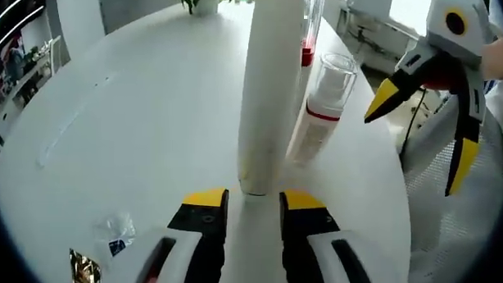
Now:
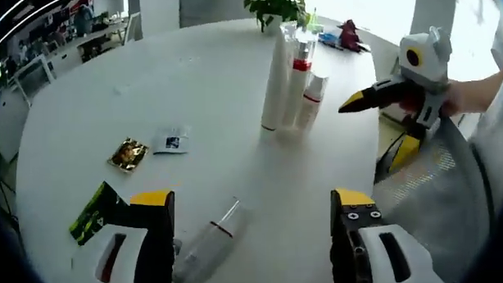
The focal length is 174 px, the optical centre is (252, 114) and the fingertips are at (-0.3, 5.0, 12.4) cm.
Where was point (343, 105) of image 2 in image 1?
[370, 111]
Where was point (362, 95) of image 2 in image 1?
[395, 87]
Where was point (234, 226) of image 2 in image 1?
out of view
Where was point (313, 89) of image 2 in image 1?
[325, 96]
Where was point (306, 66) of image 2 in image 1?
[310, 58]
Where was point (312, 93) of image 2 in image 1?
[324, 105]
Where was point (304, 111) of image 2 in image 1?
[310, 136]
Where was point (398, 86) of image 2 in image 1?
[432, 62]
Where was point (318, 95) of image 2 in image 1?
[336, 107]
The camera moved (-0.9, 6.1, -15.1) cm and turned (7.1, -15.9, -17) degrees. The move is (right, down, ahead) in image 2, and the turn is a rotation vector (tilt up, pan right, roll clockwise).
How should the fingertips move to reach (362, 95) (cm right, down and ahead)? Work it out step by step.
Same point in image 1: (395, 87)
Lens distortion: too large to triangulate
Estimated depth ≈ 22.8 cm
Right of the camera ≈ 17.0 cm
Down from the camera ≈ -2.9 cm
Offset = (right, down, depth) − fingertips = (17.0, -2.9, 22.8) − (-0.3, 5.0, 12.4) = (17.3, -7.9, 10.4) cm
Between the fingers? no
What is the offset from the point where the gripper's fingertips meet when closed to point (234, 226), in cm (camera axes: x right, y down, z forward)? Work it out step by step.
Same point in image 1: out of view, so can't triangulate
Estimated depth ≈ 17.3 cm
Right of the camera ≈ -2.0 cm
Down from the camera ≈ 13.2 cm
Offset = (right, down, depth) − fingertips = (-2.0, 13.2, 17.3) − (-0.3, 5.0, 12.4) = (-1.7, 8.2, 4.9) cm
Between the fingers? no
